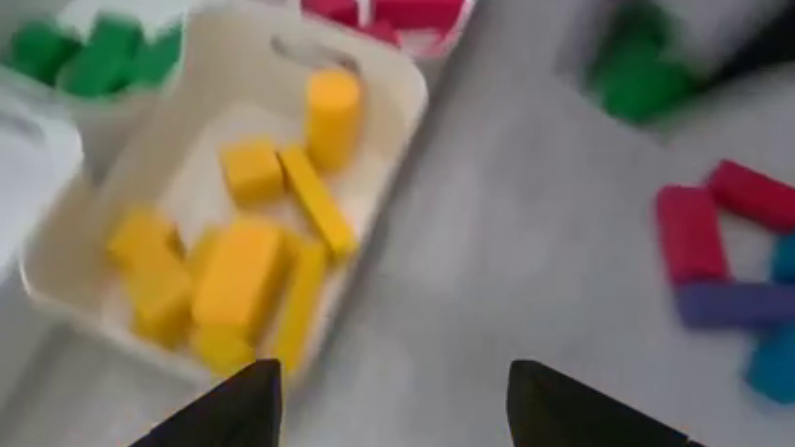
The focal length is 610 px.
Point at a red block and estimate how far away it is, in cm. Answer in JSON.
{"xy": [685, 207], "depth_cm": 37.0}
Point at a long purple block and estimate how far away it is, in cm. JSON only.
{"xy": [715, 305], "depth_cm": 34.9}
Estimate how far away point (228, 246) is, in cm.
31.3
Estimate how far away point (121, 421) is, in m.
0.329
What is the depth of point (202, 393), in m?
0.336
